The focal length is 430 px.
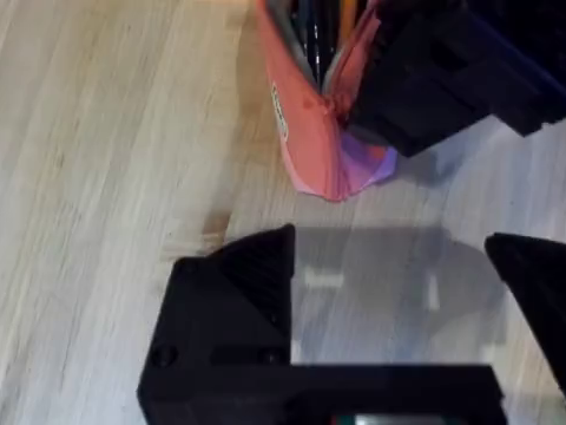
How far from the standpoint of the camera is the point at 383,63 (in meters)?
0.17

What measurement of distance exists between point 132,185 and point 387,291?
21.3 cm

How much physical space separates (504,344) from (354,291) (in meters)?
0.11

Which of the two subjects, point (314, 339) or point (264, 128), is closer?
point (314, 339)

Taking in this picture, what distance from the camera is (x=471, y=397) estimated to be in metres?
0.09

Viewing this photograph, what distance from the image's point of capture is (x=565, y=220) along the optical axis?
307 mm

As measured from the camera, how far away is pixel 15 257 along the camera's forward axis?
0.34 m

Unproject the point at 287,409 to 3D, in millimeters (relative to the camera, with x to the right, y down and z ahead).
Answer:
(1, 45, 99)

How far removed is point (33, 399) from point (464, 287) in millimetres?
330

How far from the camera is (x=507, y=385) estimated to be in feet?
0.97

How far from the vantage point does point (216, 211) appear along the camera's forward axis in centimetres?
33.4

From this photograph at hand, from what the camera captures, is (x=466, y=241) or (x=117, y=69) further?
(x=117, y=69)

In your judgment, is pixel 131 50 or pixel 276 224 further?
pixel 131 50

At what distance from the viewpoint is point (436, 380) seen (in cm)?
9.6

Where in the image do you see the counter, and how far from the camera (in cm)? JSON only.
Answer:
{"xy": [76, 213], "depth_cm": 34.6}

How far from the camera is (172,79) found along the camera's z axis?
354 millimetres

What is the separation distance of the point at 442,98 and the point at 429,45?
0.02 meters

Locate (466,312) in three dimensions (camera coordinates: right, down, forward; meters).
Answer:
(0.132, 0.072, 0.305)
